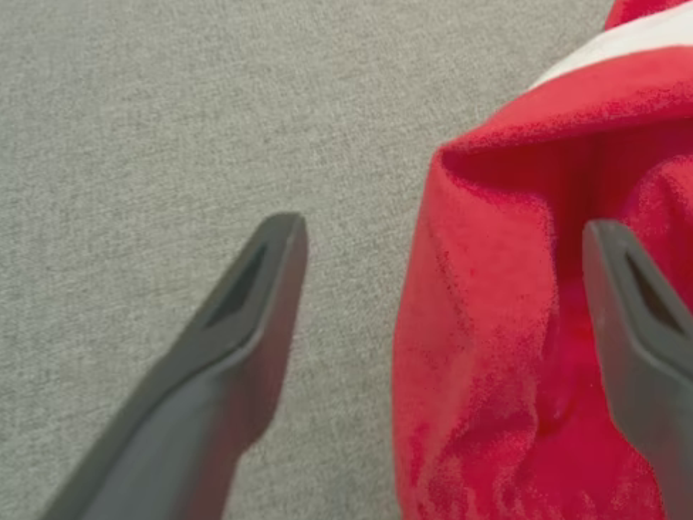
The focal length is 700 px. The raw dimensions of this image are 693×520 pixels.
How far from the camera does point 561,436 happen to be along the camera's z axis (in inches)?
5.37

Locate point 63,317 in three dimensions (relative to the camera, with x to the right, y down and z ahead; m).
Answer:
(-0.071, 0.014, 0.185)

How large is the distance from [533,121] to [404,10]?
0.509 feet

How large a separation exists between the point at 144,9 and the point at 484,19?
0.453 feet

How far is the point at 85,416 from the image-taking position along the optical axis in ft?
0.55

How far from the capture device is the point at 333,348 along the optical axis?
0.17 meters

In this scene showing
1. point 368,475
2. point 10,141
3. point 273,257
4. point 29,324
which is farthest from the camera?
point 10,141

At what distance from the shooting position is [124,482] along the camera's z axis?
7.0 centimetres

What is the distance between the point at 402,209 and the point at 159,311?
6.8 cm

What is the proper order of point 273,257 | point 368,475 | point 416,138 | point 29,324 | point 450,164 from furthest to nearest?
point 416,138 → point 29,324 → point 368,475 → point 450,164 → point 273,257

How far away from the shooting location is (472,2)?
0.25 metres

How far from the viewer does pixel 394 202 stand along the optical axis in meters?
0.19

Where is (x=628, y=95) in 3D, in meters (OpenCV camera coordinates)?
(0.051, -0.029, 0.119)

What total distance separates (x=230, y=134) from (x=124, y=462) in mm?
162

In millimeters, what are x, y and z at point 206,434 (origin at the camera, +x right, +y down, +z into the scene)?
(-14, 18, 77)

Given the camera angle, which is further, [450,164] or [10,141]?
[10,141]

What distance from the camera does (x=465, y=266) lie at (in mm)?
116

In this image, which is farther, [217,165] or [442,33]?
[442,33]

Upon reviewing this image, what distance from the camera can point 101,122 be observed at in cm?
23.4

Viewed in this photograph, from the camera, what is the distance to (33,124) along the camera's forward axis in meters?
0.24

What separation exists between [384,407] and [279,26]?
16.2 cm

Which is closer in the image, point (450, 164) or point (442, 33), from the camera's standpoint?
point (450, 164)

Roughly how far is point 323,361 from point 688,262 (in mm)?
85
